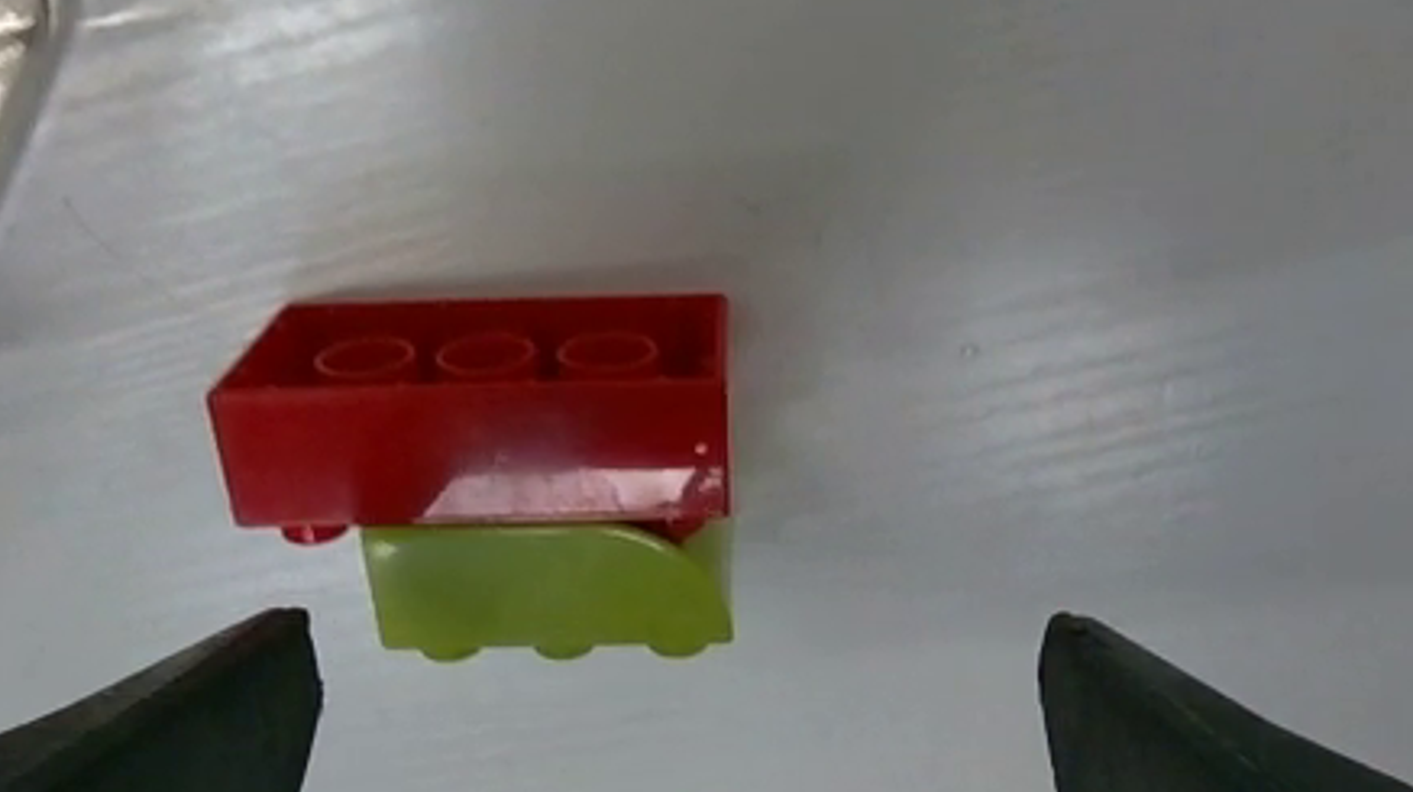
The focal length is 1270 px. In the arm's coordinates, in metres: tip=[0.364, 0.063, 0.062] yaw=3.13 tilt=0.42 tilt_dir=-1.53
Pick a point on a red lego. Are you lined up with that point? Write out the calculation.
Red lego: pixel (483, 408)
Spot straight below the gripper: (682, 571)
Gap right in the picture ≈ -0.023 m
Gap up in the picture ≈ 0.023 m
Picture right, in the arm's axes = (cos(yaw), sin(yaw)) = (cos(3.13), sin(3.13)) = (-1.000, 0.012)
Picture up, in the arm's axes = (-sin(yaw), cos(yaw)) = (-0.012, -1.000)
Move = gap right × picture right + gap up × picture up = -0.023 × (-1.000, 0.012) + 0.023 × (-0.012, -1.000) = (0.023, -0.023) m
Target = tip + move = (0.364, 0.063) + (0.023, -0.023) = (0.387, 0.040) m
Length of the move = √(0.023² + (-0.023)²) = 0.033 m
Lined up (within 0.02 m)? 0.033 ≥ 0.02, so no
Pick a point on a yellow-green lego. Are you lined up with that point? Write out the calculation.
Yellow-green lego: pixel (560, 589)
Spot straight below the gripper: (682, 571)
Gap right in the picture ≈ -0.015 m
Gap up in the picture ≈ -0.003 m
Picture right, in the arm's axes = (cos(yaw), sin(yaw)) = (cos(3.13), sin(3.13)) = (-1.000, 0.012)
Picture up, in the arm's axes = (-sin(yaw), cos(yaw)) = (-0.012, -1.000)
Move = gap right × picture right + gap up × picture up = -0.015 × (-1.000, 0.012) + (-0.003) × (-0.012, -1.000) = (0.015, 0.003) m
Target = tip + move = (0.364, 0.063) + (0.015, 0.003) = (0.379, 0.066) m
Length of the move = √(0.015² + 0.003²) = 0.015 m
Lined up (within 0.02 m)? 0.015 < 0.02, so yes
